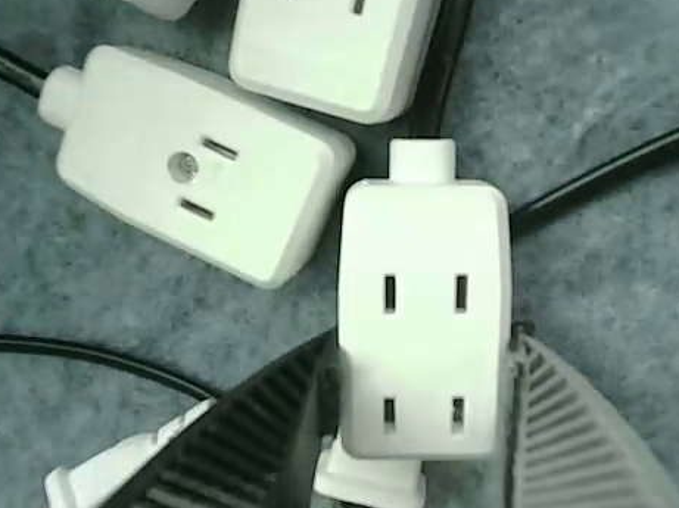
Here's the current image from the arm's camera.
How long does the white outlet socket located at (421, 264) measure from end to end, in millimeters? Approximately 54 mm.
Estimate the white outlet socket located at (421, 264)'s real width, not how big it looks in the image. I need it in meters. Approximately 0.028 m.
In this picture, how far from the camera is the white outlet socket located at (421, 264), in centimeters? It's roughly 10.8 cm from the lens.
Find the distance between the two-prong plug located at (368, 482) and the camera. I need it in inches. It's about 4.9 in away.
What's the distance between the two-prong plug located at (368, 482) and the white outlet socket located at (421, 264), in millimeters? roughly 45 mm
